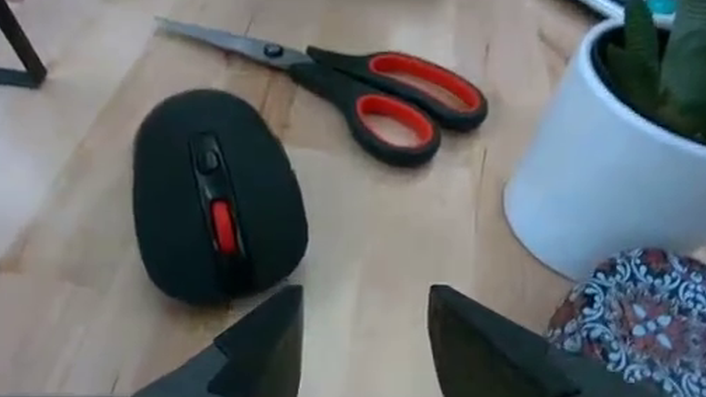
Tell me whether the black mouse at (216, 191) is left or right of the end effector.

Left.

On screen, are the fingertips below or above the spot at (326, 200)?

Below.

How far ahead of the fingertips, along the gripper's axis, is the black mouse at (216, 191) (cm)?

6 cm.

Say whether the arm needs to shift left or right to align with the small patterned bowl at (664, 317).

Right.

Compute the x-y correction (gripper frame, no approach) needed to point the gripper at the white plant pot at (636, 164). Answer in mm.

Right: 84 mm and up: 26 mm.

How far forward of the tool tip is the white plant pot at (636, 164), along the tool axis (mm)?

38 mm.

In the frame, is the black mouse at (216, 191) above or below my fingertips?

Above.

